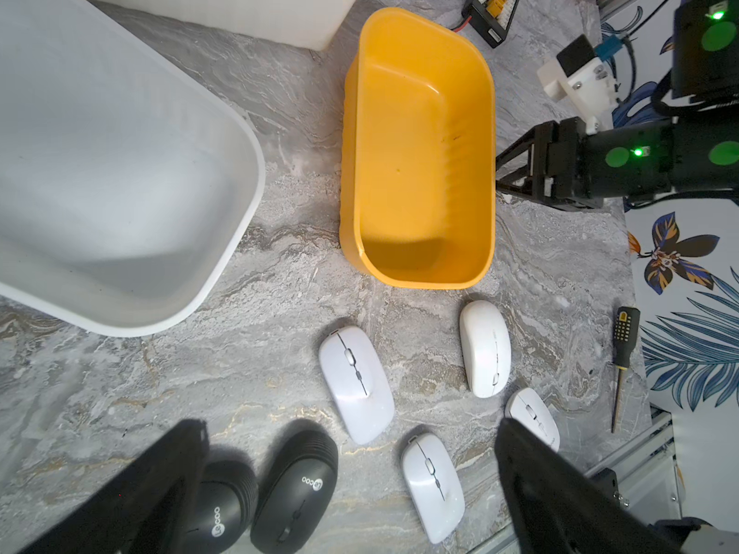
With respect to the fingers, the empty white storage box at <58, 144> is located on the left.
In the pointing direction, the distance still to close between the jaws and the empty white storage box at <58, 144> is 182 mm.
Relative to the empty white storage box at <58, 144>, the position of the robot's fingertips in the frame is lower.
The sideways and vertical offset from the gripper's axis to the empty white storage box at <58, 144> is 219 mm to the left and 59 mm up.
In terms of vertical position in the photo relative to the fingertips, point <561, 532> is further down.
